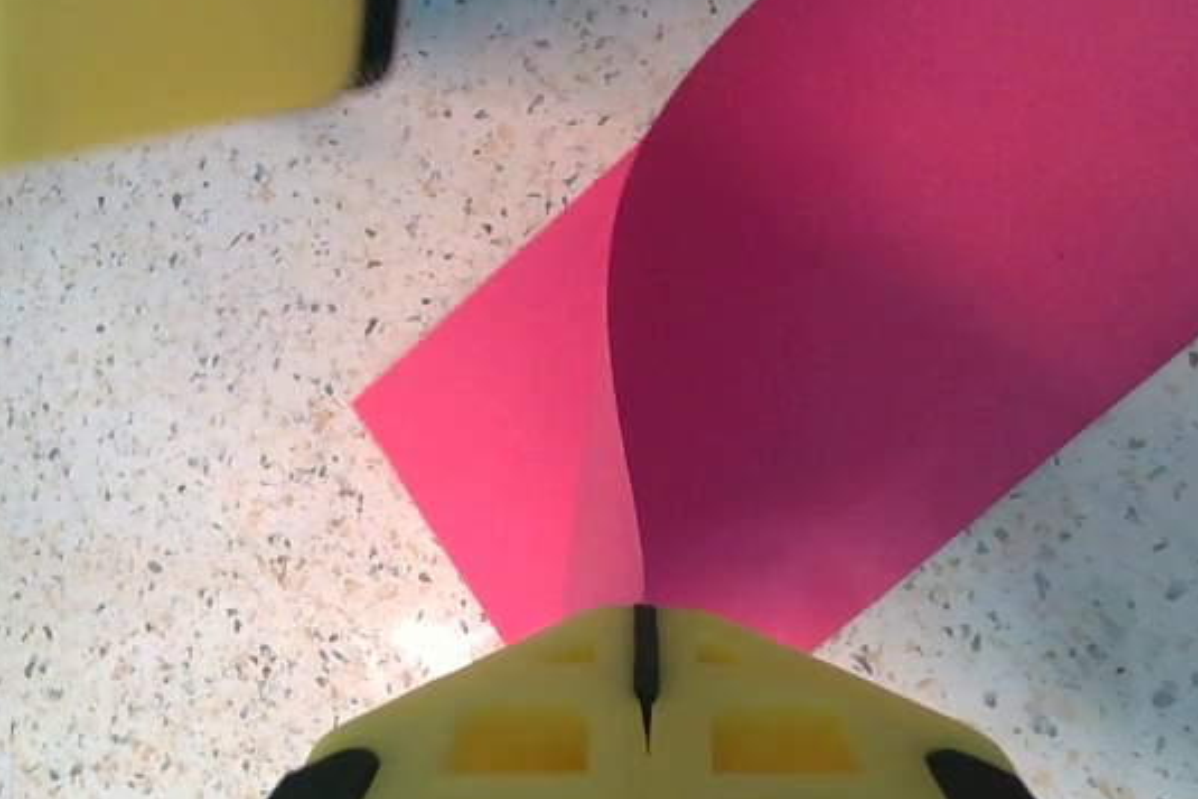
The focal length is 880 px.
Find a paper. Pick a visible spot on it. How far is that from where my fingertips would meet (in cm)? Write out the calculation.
Where the fingertips would meet: at (650, 656), depth: about 9.3 cm
Paper: at (1028, 121), depth: about 15.6 cm
Forward = object depth - fingertip depth = 15.6 - 9.3 = 6.3 cm
Right of the fingertips: about 6.9 cm
Down from the fingertips: about -7.2 cm
Total distance = sqrt(forward^2 + right^2 + down^2) = sqrt(6.3^2 + 6.9^2 + (-7.2)^2) = 11.8 cm
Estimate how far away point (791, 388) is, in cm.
16.2
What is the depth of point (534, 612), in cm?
17.5
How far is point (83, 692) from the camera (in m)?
0.214
